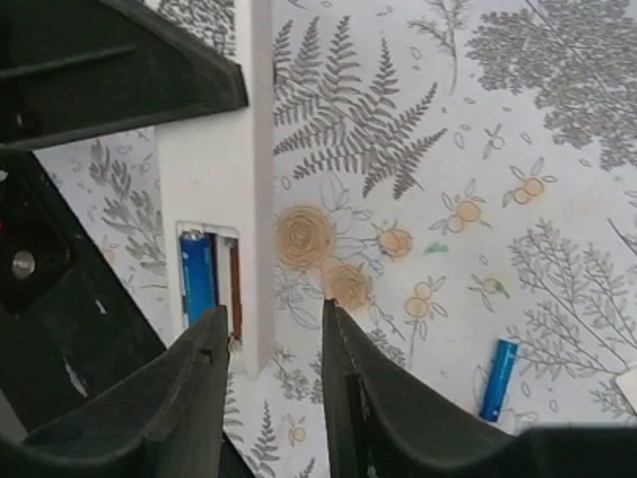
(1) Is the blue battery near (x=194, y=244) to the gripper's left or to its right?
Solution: left
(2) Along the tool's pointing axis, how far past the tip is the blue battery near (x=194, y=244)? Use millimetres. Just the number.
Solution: 53
